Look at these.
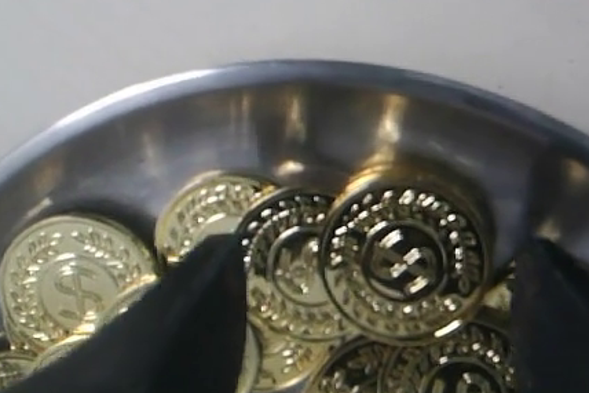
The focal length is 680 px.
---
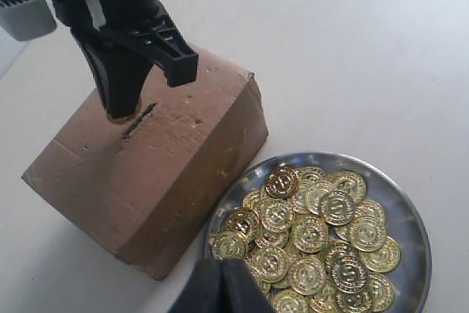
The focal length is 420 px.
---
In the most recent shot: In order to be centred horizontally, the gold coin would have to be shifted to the left.
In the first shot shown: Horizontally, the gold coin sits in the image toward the left.
